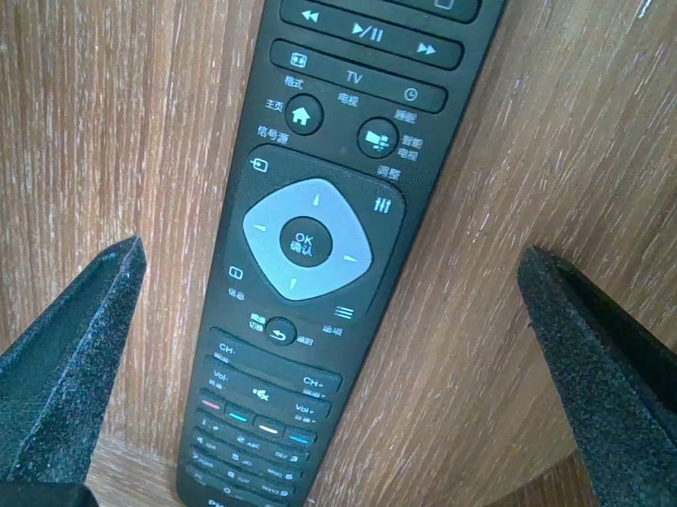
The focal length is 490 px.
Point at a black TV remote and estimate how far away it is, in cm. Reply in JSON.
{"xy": [364, 69], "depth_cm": 10.2}
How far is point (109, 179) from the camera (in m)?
0.154
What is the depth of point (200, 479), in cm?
17.3
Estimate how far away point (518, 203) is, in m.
0.124
